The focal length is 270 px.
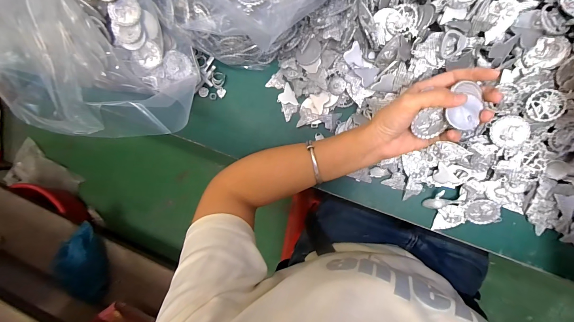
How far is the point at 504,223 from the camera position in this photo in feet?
1.183

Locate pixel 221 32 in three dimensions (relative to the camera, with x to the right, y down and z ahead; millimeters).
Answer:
(-80, -157, 333)

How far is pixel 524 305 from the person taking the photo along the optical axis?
1.019 meters

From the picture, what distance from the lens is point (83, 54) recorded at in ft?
1.293

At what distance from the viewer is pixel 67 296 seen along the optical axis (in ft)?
3.163

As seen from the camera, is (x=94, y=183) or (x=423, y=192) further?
(x=94, y=183)

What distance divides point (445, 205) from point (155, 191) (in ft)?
4.101

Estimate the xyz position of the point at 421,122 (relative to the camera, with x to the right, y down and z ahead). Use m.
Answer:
(0.144, -0.042, 0.297)

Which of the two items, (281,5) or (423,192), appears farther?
(423,192)

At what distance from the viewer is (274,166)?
13.73 inches

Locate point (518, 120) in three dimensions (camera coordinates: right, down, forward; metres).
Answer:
(0.262, -0.046, 0.316)

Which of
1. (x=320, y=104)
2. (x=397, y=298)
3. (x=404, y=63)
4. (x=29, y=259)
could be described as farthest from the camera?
(x=29, y=259)

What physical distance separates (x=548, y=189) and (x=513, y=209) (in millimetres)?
43

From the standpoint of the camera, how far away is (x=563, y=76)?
29.5cm

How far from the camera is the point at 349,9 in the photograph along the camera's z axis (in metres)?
0.362

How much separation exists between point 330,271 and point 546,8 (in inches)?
14.16

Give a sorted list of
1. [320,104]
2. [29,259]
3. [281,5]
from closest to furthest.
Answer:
[281,5] < [320,104] < [29,259]

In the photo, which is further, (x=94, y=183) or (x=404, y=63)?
(x=94, y=183)

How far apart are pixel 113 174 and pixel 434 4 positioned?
133.2 centimetres

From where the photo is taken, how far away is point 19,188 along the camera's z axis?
103.9cm

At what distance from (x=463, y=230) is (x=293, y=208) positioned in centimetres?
66.8

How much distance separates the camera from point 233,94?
0.420 metres

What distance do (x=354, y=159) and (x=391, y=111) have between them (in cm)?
6.9
